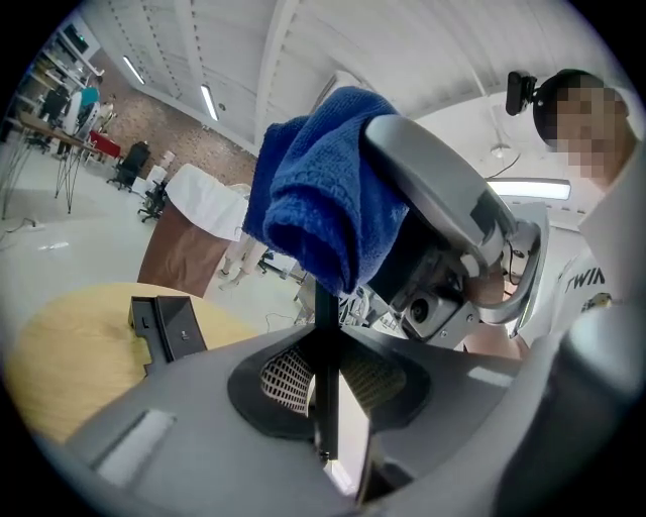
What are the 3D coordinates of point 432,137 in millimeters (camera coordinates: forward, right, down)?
(61, 59, -63)

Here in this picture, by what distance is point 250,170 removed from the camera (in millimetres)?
3612

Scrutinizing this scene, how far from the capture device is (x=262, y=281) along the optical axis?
298.0 centimetres

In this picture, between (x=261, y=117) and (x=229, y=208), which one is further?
(x=261, y=117)

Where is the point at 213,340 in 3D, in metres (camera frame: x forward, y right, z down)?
(0.282, -0.262, 0.208)

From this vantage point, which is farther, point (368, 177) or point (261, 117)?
point (261, 117)

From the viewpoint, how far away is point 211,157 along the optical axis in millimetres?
3086

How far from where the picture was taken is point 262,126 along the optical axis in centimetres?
275.6

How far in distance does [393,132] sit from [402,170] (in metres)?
0.022

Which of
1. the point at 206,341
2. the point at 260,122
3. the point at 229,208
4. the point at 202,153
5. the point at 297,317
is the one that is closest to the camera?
the point at 206,341

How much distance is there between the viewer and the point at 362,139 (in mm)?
71

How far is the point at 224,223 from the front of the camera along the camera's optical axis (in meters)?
0.689

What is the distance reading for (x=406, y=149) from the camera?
0.065m

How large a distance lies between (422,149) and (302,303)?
8.878 ft

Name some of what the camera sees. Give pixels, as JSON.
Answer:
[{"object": "small black stand", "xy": [167, 328]}, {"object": "cloth", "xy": [323, 192]}]

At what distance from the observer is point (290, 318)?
2.160 m

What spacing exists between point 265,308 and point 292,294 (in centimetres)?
112.7

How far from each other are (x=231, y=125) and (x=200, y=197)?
4419 mm
